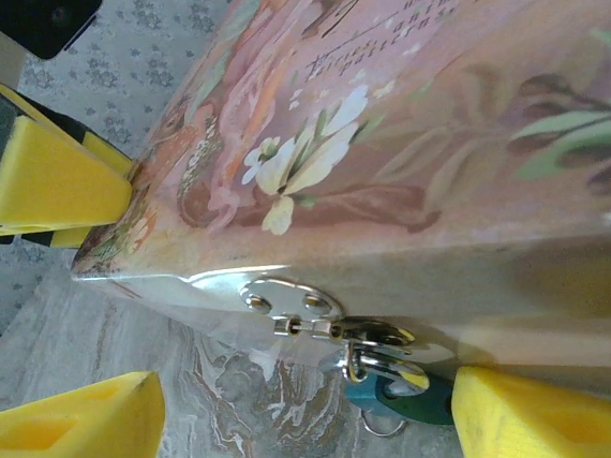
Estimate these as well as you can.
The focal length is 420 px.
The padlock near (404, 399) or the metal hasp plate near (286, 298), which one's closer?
The metal hasp plate is in front.
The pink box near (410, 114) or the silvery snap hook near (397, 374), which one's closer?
The pink box is in front.
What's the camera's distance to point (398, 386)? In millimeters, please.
That's 98 mm.
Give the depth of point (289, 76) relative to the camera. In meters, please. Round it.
Approximately 0.11 m.
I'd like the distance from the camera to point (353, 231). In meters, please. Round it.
About 0.06 m.
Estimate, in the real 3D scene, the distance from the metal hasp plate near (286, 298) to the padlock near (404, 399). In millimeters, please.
roughly 49 mm
